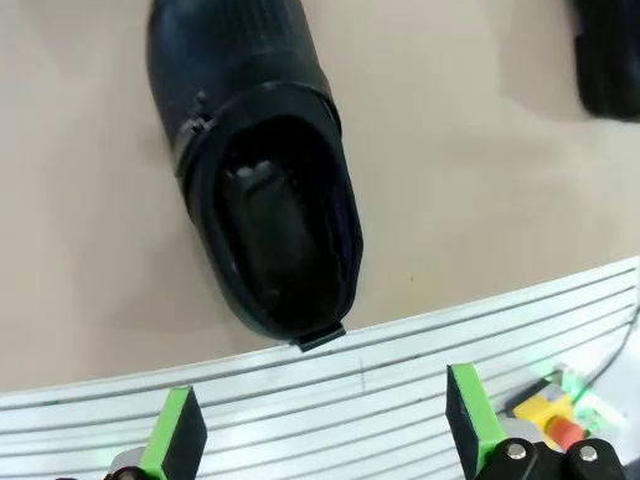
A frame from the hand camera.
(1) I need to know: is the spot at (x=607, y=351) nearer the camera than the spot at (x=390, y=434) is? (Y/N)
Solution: N
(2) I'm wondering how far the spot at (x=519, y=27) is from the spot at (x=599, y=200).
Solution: Approximately 176 millimeters
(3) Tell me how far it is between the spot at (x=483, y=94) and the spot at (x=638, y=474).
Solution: Approximately 2672 millimeters
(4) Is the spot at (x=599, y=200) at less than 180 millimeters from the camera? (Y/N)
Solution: N
